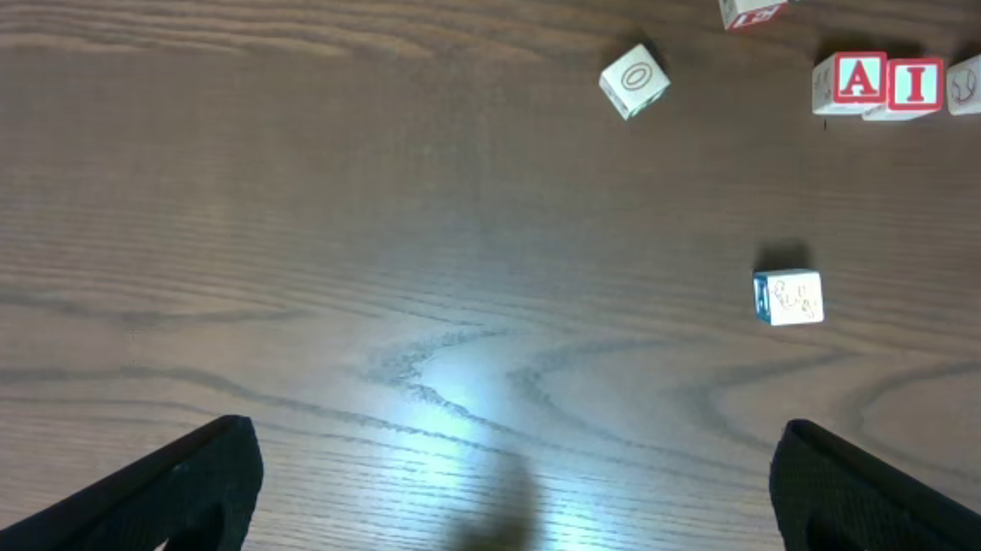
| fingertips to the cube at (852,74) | 19.9 cm right / 2.1 cm up / 26.4 cm forward |
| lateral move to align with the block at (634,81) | 7.5 cm right |
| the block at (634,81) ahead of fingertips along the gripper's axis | 27.6 cm |
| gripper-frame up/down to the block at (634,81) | 1.5 cm up |
